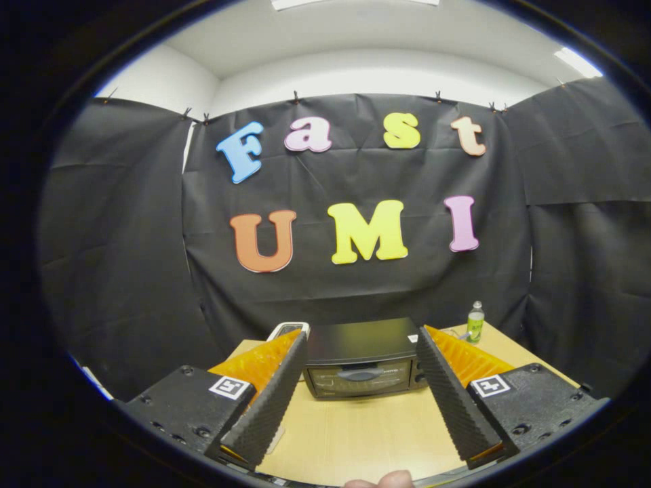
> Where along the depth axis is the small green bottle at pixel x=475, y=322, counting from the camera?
23.0 inches
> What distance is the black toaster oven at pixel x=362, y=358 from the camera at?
17.6 inches
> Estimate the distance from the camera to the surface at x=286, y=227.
38.5 inches
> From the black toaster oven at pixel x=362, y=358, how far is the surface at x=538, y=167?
51.2 inches
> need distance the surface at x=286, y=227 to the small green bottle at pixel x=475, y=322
35.3 inches
